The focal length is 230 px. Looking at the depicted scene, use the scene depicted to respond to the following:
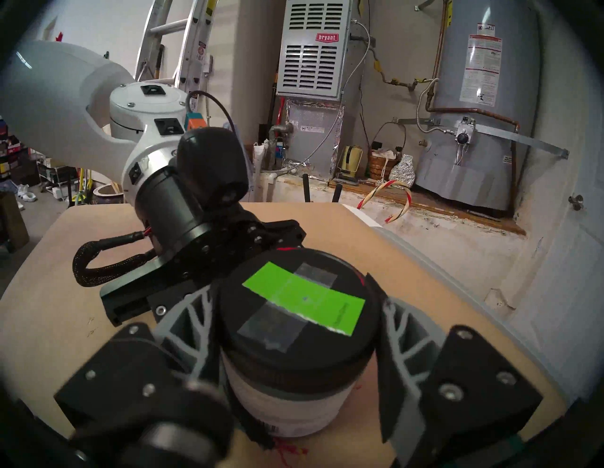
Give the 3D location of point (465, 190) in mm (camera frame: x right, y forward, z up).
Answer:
(889, 1135, 202)

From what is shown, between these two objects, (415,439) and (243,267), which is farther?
(243,267)

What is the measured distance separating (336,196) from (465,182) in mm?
726

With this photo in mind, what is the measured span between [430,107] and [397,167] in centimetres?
40.8

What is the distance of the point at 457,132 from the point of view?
106.1cm

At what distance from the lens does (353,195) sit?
121.9 cm

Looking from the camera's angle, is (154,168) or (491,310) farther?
(491,310)

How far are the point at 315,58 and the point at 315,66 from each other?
0.141 feet

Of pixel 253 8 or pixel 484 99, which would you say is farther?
pixel 253 8

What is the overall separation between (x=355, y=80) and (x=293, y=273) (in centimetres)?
165.1

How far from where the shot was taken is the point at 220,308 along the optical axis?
91 millimetres

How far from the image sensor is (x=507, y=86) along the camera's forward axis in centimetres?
90.8

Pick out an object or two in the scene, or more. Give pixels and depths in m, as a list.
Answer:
- bright green strip (304, 302): 0.094 m

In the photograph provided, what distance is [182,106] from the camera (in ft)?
0.627

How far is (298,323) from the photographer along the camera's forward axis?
85 mm

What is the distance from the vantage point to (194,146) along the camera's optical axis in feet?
0.381

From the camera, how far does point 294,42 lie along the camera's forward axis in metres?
1.089

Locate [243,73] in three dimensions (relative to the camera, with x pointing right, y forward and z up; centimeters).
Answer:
(-33.7, 130.6, 94.8)
